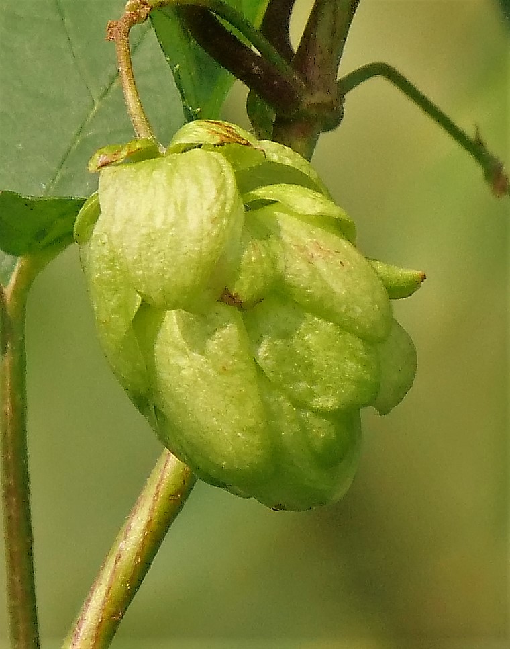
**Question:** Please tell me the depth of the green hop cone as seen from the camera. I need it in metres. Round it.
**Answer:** 0.09

